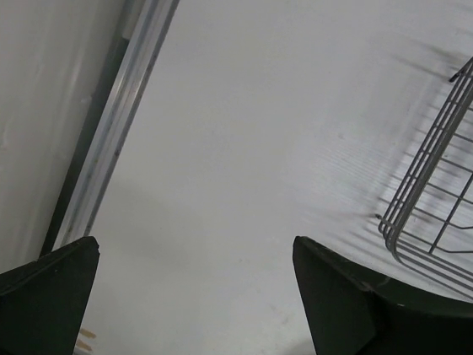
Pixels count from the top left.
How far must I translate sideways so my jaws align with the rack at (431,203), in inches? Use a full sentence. The lateral offset of the rack at (431,203) from the gripper fingertips is 10.9 in right.
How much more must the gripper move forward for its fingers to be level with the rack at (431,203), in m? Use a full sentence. The approach-axis offset between the TCP and the rack at (431,203) is 0.166 m.
